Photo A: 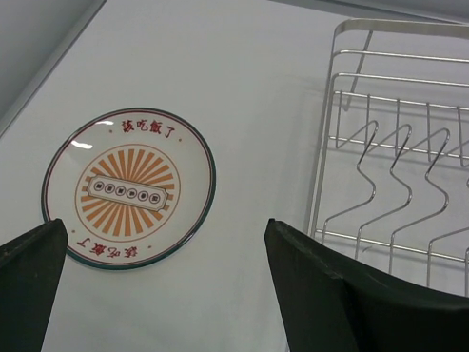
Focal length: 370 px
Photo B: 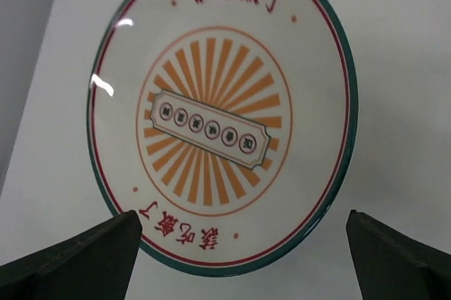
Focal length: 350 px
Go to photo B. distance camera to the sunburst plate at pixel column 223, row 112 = 23 cm
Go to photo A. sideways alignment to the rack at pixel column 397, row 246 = 22 cm right
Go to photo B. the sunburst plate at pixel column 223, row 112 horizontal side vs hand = left
